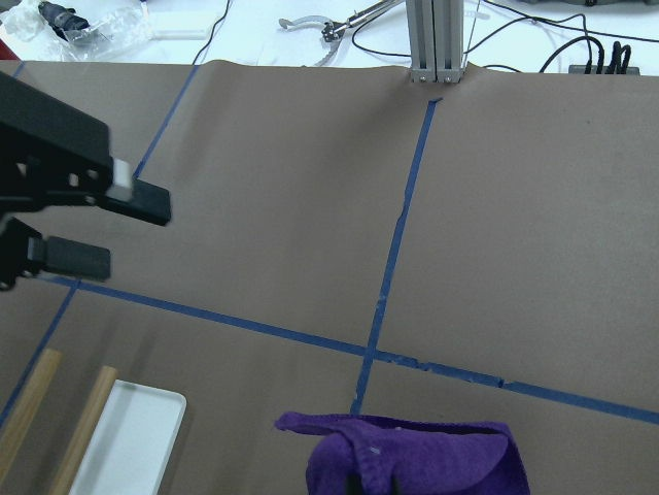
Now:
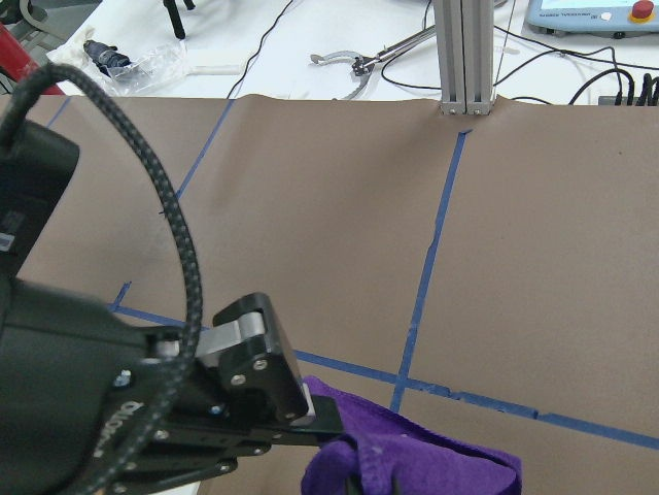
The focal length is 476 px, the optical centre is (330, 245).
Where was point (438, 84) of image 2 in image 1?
[408, 51]
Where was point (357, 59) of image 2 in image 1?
[327, 24]
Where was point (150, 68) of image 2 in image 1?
[110, 32]
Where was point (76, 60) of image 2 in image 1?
[31, 23]
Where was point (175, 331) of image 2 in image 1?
moved
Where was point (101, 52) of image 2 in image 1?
[57, 14]
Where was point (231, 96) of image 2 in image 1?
[196, 62]
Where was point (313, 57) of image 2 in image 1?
[282, 21]
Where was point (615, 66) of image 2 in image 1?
[585, 34]
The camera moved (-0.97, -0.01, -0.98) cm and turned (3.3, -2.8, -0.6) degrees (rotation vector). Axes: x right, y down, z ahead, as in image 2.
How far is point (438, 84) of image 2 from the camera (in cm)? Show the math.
Same point in image 1: (408, 51)
Lens distortion: small
Corrected for the turn = (408, 51) rotated by (-3.3, 2.8, 0.6) degrees = (432, 82)
Shift in x = 432 - 438 = -6 px, too small to triangulate
Estimated depth ≈ 85.6 cm
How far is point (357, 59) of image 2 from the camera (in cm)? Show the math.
Same point in image 1: (327, 24)
Lens distortion: small
Corrected for the turn = (327, 24) rotated by (-3.3, 2.8, 0.6) degrees = (352, 56)
Shift in x = 352 - 357 = -5 px, too small to triangulate
Estimated depth ≈ 93.8 cm
